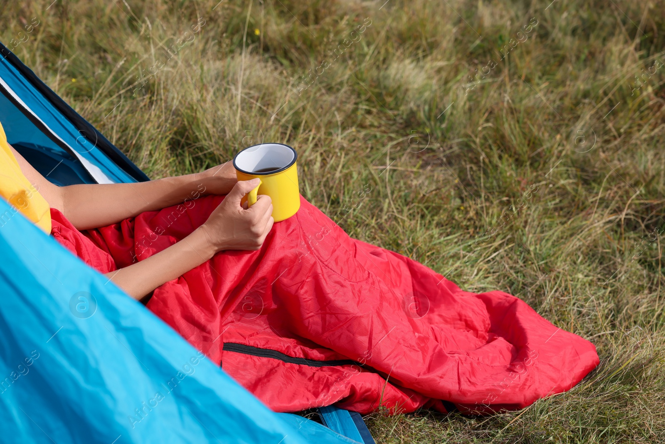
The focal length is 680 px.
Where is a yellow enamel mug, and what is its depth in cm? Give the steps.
Location: (271, 176)
Edges: (252, 146), (294, 214)
Apparent span = sqrt((294 - 252)**2 + (214 - 146)**2) = 80 px
Actual span ~ 10.1 cm
Depth = focal length * actual span / apparent span = 680 * 10.1 / 80 = 85.8 cm
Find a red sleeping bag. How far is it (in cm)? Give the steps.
Location: (342, 319)
Edges: (55, 236), (578, 379)
Apparent span = sqrt((578 - 55)**2 + (379 - 236)**2) = 542 px
Actual span ~ 72.7 cm
Depth = focal length * actual span / apparent span = 680 * 72.7 / 542 = 91.2 cm
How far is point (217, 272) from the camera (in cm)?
86.8
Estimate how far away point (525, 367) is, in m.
0.947
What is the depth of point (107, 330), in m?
0.662
